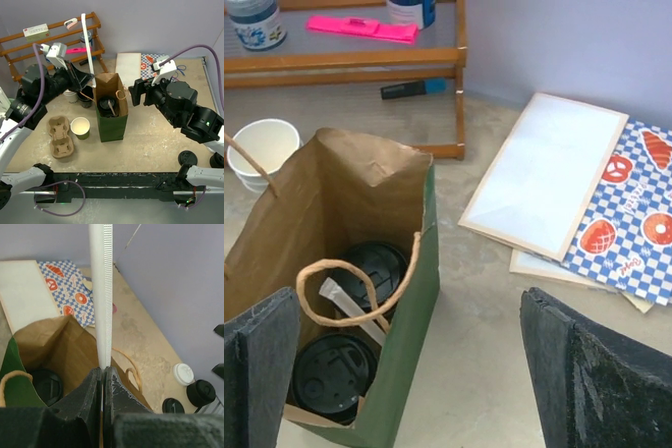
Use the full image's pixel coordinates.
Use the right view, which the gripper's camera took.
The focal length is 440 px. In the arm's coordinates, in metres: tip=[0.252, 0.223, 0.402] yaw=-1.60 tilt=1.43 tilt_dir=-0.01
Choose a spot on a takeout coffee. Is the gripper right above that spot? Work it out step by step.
Takeout coffee: pixel (334, 371)
Spot straight below the gripper: (441, 445)
Offset right in the image ≈ -0.095 m
Offset up in the image ≈ 0.049 m
Image right, in the arm's axes = (cos(yaw), sin(yaw)) = (cos(-1.60), sin(-1.60)) = (-0.029, -1.000)
Image up, in the arm's axes = (-sin(yaw), cos(yaw)) = (1.000, -0.029)
Move = offset right × image right + offset up × image up = -0.095 × (-0.029, -1.000) + 0.049 × (1.000, -0.029) = (0.052, 0.094) m
Goal = tip + move = (0.252, 0.223) + (0.052, 0.094) = (0.304, 0.317) m
Length of the move = √(0.052² + 0.094²) = 0.107 m
Lined up (within 0.02 m)? 0.107 ≥ 0.02, so no
